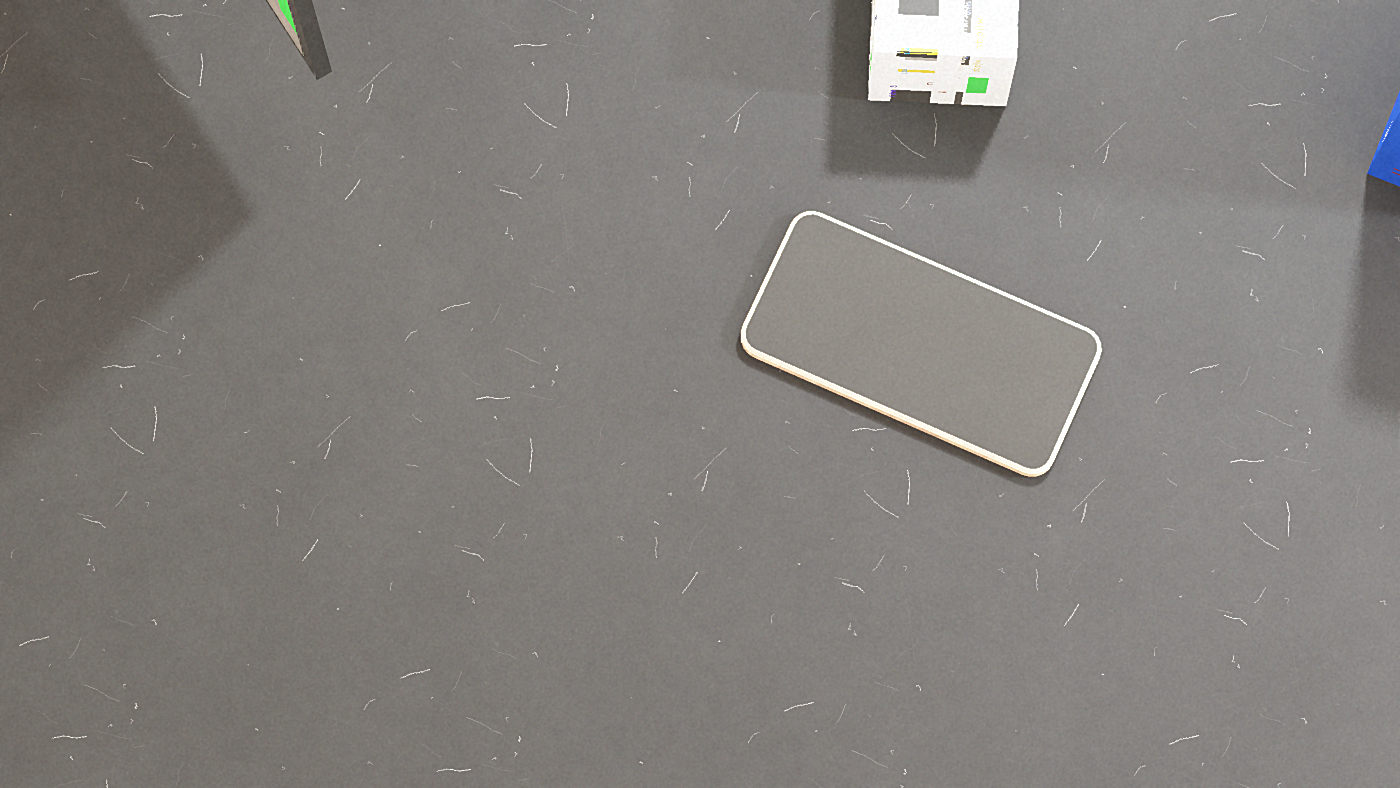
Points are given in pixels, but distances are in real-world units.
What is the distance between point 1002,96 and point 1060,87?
0.112 feet

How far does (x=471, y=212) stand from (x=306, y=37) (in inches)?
5.97

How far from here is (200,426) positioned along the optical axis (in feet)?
5.741

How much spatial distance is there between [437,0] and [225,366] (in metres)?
0.209

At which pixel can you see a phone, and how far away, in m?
(921, 343), 1.751 m

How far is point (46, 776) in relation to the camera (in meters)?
1.706

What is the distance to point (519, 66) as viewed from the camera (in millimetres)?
1797

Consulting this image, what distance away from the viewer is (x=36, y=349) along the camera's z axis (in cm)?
176.0

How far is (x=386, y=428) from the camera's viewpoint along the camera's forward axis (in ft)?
5.740

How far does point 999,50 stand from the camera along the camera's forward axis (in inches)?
67.99

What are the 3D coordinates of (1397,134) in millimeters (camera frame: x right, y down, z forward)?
(323, -120, 1721)

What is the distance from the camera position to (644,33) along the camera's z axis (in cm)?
180.2

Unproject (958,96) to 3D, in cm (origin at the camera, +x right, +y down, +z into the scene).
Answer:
(12.4, -14.3, 178.0)

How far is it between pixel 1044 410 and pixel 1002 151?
0.132 metres

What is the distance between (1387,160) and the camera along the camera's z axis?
175.5 cm
